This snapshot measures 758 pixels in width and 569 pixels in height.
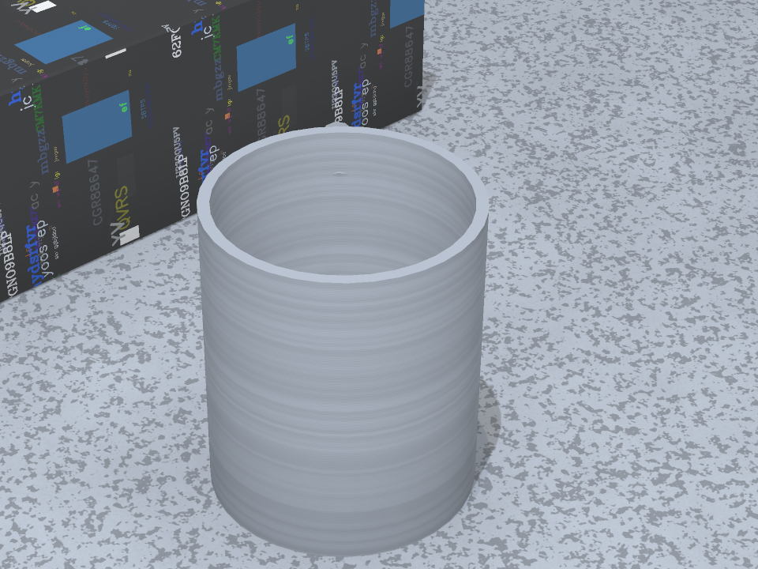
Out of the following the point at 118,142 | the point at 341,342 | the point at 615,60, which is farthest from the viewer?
the point at 615,60

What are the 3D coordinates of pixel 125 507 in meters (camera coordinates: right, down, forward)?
(-0.064, 0.057, 0.479)

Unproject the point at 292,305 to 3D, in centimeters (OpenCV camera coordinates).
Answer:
(-1.9, 0.5, 42.4)

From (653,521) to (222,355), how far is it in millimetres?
118

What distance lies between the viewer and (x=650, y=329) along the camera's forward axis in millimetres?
545

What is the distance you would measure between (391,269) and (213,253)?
0.072m

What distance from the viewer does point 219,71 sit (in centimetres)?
57.1

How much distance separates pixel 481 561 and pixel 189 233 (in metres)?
0.167

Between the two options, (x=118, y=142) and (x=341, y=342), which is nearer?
(x=341, y=342)

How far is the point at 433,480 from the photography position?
18.21 inches

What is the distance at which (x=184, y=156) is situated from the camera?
577 mm

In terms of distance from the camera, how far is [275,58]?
586 mm

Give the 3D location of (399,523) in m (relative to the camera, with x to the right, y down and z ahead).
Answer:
(0.005, 0.058, 0.463)

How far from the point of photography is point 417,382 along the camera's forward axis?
0.441 metres

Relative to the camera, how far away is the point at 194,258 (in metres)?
0.572

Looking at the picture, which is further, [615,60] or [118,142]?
[615,60]

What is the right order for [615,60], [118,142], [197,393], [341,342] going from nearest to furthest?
[341,342], [197,393], [118,142], [615,60]

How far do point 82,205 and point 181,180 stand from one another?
37 mm

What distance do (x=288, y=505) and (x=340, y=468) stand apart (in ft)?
0.063

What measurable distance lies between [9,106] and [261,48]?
9.1 centimetres

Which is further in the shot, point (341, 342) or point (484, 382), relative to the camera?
point (484, 382)

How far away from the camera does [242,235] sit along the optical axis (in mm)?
475

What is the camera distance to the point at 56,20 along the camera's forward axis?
554 millimetres
